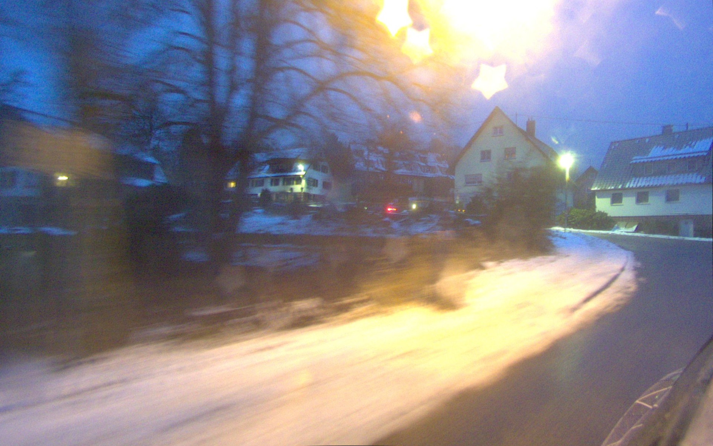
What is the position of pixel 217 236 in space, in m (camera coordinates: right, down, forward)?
(-5.45, 0.68, 14.95)

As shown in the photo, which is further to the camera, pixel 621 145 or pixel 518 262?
pixel 621 145

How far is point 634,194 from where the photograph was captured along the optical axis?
110ft

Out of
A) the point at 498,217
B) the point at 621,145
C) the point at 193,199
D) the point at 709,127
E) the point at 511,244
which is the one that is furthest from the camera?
the point at 621,145

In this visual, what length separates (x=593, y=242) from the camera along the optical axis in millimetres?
17439

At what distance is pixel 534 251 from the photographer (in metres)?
12.1

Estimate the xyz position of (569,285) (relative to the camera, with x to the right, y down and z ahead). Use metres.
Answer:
(4.34, 1.28, 7.34)

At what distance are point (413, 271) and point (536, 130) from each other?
48924 millimetres

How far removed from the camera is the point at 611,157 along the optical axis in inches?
1477

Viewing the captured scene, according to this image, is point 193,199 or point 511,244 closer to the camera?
point 511,244

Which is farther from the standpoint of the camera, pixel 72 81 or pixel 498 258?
pixel 498 258

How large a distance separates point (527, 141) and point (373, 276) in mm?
38596

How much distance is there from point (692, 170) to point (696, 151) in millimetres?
1545

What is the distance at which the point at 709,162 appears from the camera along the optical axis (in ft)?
99.3

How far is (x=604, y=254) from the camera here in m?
13.2

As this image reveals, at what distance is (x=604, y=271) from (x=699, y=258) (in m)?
7.77

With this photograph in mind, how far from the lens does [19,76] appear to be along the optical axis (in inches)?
106

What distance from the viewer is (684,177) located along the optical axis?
30.7 meters

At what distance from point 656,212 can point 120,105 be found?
40.4m

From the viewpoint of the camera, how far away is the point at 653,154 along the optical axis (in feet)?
109

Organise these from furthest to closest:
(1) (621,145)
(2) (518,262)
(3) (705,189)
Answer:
(1) (621,145) > (3) (705,189) > (2) (518,262)

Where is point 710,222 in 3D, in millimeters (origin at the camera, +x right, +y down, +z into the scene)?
(28688, 280, 29491)

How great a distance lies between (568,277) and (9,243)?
30.6 feet
